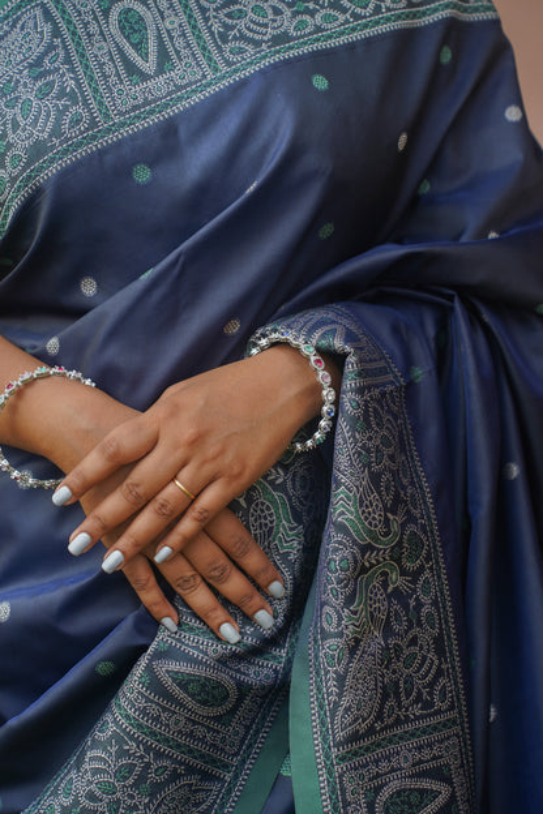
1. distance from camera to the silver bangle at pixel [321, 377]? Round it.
around 61 cm
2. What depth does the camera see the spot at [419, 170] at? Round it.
around 68 cm
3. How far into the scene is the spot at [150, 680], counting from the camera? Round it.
around 57 cm
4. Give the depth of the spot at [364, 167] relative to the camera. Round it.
around 65 cm
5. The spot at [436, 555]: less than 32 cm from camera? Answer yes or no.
no
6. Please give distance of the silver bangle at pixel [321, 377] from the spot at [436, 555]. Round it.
around 12 cm
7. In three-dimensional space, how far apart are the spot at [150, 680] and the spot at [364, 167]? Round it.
around 32 cm
